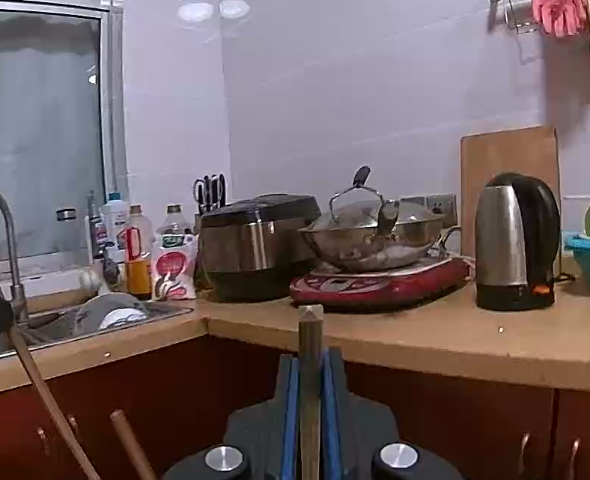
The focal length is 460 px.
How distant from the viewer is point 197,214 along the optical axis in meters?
1.382

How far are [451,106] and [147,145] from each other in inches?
39.36

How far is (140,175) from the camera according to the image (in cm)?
149.3

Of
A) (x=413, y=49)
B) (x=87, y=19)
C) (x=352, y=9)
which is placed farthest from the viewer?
(x=87, y=19)

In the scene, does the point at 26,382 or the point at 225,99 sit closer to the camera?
the point at 26,382

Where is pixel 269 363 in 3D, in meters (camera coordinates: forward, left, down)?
(0.857, 0.049, 0.235)

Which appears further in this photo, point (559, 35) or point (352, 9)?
point (352, 9)

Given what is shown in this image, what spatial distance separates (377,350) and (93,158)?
4.329 feet

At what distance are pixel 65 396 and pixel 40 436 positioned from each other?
93 mm

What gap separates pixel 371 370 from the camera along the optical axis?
684 millimetres

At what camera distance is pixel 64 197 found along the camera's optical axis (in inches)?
57.91

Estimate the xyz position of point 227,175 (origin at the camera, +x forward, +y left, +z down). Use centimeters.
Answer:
(175.2, 26.1, -24.8)

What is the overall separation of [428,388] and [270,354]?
33.3 centimetres

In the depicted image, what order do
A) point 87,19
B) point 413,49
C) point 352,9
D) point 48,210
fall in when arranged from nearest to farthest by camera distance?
1. point 413,49
2. point 352,9
3. point 48,210
4. point 87,19

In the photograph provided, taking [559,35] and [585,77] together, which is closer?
[559,35]

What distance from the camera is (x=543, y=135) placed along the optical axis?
941 mm

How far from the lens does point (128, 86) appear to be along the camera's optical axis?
1461 millimetres

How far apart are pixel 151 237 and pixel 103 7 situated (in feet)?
3.107

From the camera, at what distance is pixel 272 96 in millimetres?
1569

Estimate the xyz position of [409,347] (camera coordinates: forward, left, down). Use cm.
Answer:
(62.2, -16.0, 15.1)

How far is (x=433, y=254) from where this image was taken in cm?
96.8

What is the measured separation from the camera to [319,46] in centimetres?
140.0

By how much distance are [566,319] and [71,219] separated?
53.92 inches
